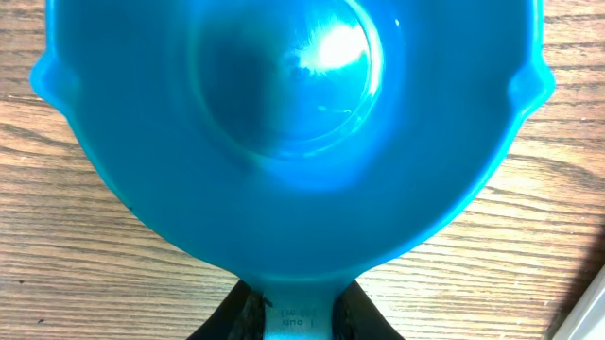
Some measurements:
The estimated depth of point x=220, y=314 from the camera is 63 mm.
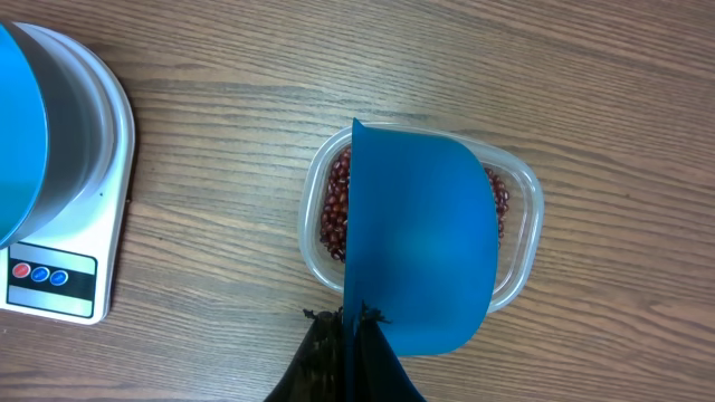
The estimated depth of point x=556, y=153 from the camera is 314 mm.
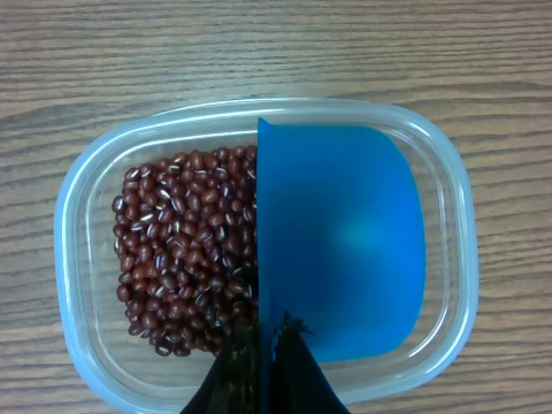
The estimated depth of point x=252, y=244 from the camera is 159 mm.
